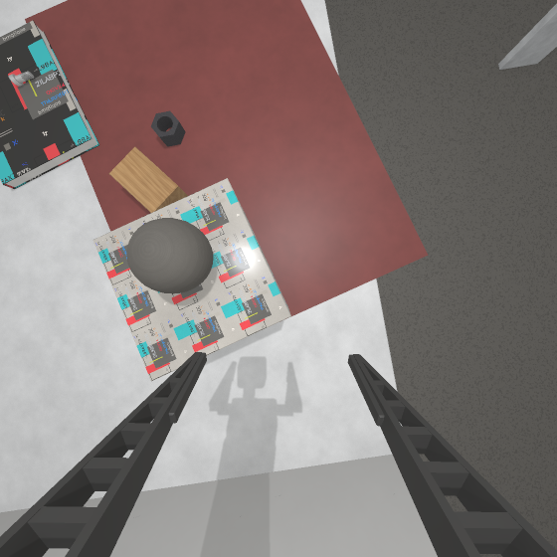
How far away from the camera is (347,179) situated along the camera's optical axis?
0.996 ft

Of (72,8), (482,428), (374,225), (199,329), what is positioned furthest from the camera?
(482,428)

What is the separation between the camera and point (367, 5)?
3.982 feet

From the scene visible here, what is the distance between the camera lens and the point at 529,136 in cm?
115.3

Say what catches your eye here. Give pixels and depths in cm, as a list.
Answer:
- nut (166, 123): 30.5 cm
- block (146, 181): 27.5 cm
- book (37, 110): 30.3 cm
- box (208, 307): 20.2 cm
- ball (169, 256): 14.1 cm
- bolt (21, 78): 29.8 cm

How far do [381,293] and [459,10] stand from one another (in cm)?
186.1

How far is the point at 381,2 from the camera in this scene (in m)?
1.213

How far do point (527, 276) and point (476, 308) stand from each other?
35.6cm

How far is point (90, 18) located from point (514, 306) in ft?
6.431

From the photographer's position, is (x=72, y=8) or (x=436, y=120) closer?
(x=72, y=8)

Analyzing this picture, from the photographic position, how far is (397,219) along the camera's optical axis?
29.9 cm

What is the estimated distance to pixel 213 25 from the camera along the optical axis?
0.321 metres

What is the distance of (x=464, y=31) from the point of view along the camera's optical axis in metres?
1.194

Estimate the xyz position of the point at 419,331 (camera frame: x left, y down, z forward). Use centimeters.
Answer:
(-81.8, 30.9, 110.7)

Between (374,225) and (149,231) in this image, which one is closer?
(149,231)

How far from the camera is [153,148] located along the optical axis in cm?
31.2

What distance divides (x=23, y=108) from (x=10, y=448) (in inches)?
20.94

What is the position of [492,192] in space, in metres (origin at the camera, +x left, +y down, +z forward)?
(-1.283, -0.515, 1.140)
